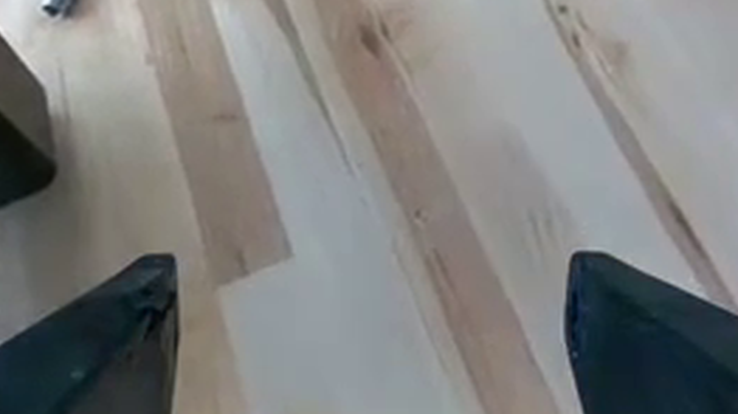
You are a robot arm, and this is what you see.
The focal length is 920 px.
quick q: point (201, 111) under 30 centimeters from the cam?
no
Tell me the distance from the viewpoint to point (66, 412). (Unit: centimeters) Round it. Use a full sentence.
Point (66, 412) has a depth from the camera of 7 centimeters.
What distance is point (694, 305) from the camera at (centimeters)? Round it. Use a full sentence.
Point (694, 305) appears at a camera distance of 9 centimeters.
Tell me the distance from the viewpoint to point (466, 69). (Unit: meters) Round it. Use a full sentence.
Measured from the camera, point (466, 69) is 0.48 meters away.
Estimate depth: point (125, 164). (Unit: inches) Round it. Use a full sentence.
Point (125, 164) is at a depth of 20 inches.
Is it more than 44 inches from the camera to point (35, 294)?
no
